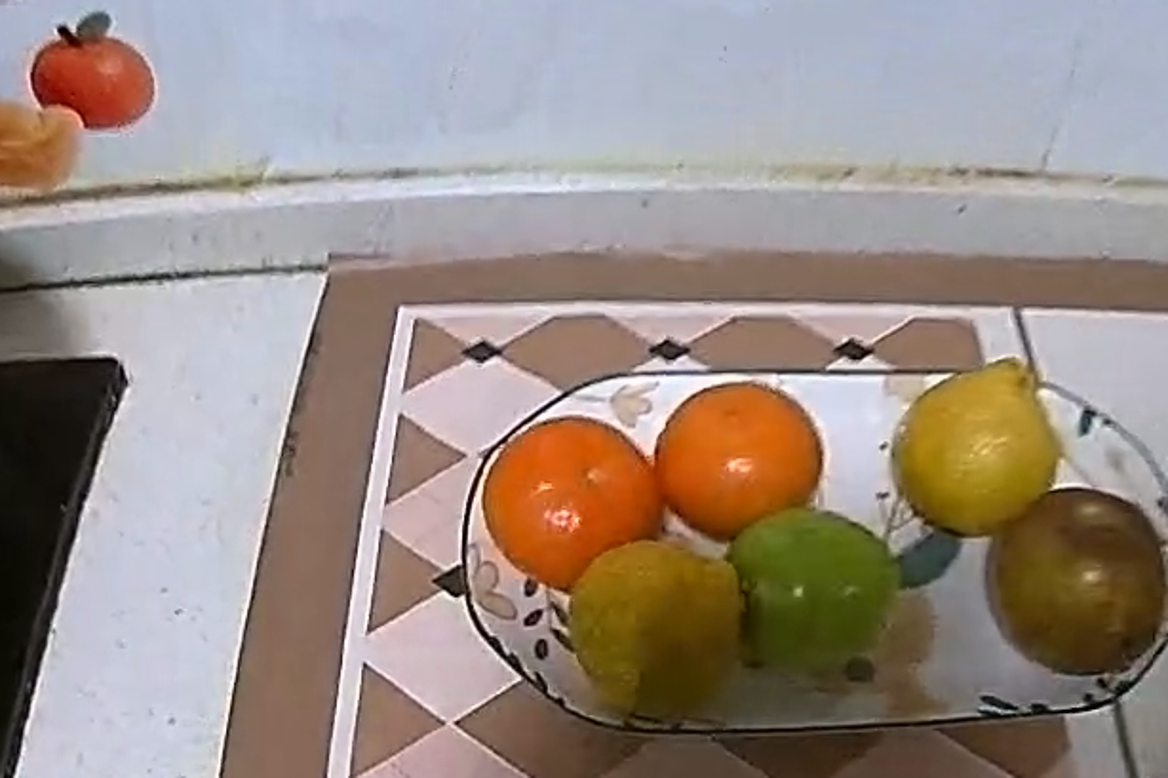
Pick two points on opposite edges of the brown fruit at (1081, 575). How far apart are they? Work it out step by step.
Real size ≈ 6.4 cm
Edges: (1065, 674), (1095, 490)
Apparent size = √((1095 - 1065)² + (674 - 490)²) = 186 px
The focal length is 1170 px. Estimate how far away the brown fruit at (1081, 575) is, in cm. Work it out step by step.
Depth = focal length · real size / apparent size = 1170 · 6.4 / 186 = 40.3 cm
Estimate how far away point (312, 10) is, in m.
0.443
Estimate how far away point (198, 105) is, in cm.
47.8
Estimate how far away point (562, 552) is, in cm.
39.5
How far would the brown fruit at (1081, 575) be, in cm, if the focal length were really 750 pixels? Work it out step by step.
Depth = focal length · real size / apparent size = 750 · 6.4 / 186 = 25.8 cm
